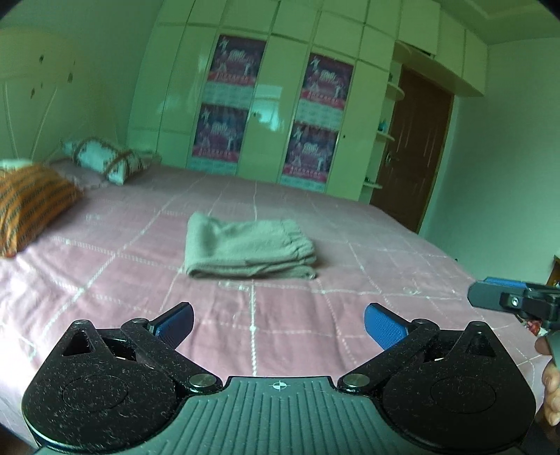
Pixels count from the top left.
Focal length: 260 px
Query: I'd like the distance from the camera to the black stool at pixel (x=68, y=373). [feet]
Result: Not found.
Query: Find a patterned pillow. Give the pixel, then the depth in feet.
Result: (x=105, y=159), 2.9 feet
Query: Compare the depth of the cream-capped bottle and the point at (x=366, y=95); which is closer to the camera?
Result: Not found.
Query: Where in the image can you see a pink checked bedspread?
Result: (x=315, y=308)
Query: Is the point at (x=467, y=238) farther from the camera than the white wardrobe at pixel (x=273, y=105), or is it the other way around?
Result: The point at (x=467, y=238).
